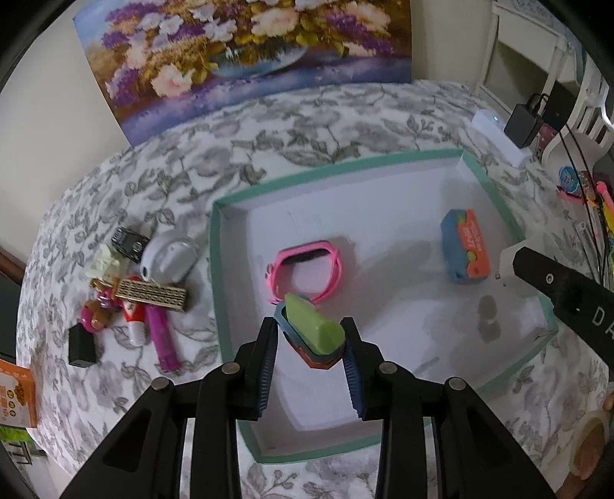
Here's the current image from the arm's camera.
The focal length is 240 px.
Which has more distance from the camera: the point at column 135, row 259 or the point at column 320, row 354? the point at column 135, row 259
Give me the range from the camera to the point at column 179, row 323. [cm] 20.1 centimetres
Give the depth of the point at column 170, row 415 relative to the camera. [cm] 5.2 centimetres
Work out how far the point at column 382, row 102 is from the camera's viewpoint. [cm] 30.3 centimetres
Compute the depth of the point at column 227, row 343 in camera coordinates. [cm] 17.0 centimetres
